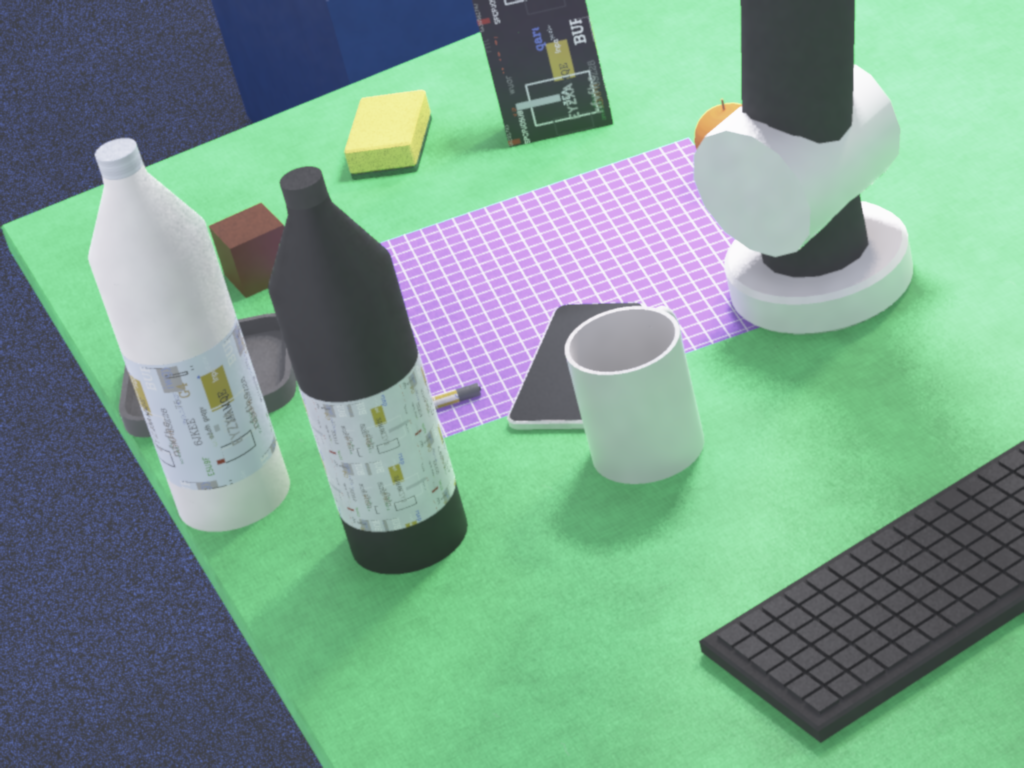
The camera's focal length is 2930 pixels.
**Question:** depth from camera for the mug near (635,394)
Give it in feet. Digits only.
**Answer:** 6.9

**Question:** I need to know: is the battery near (456,395) over 3.1 ft from the camera?
**Answer:** yes

**Question:** Tell me by how much the spot at (469,31) is farther from the camera than the bottle near (363,384). Give it in feet. Digits only.
**Answer:** 5.5

